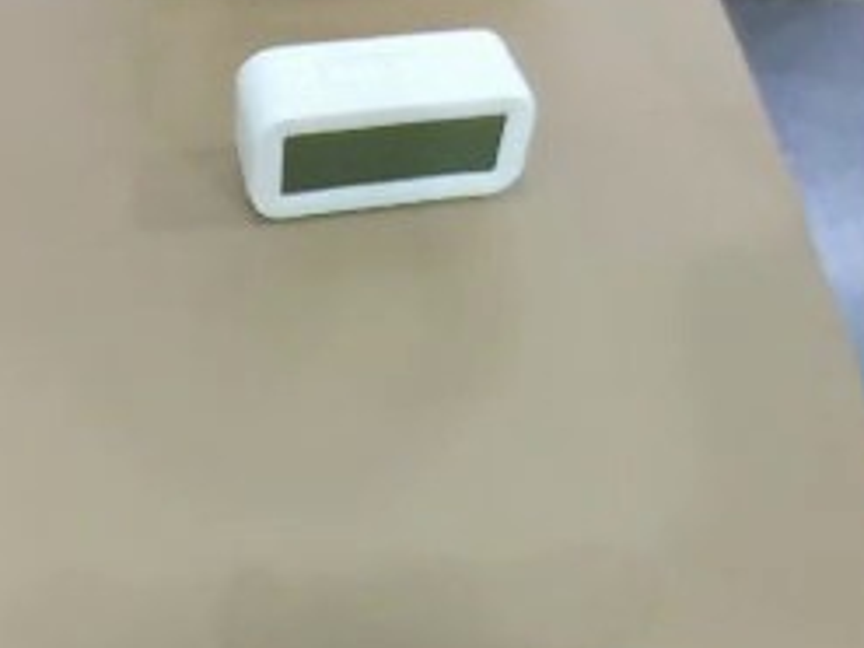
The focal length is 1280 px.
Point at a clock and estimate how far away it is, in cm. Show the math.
Pixel: (390, 120)
Endpoints: (241, 137), (533, 105)
Apparent size = sqrt((533 - 241)**2 + (137 - 105)**2) = 294 px
Real size ~ 13.8 cm
Distance = focal length * real size / apparent size = 1280 * 13.8 / 294 = 60.1 cm
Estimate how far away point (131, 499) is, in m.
0.536
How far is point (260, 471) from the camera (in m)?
0.546
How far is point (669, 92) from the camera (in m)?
0.674
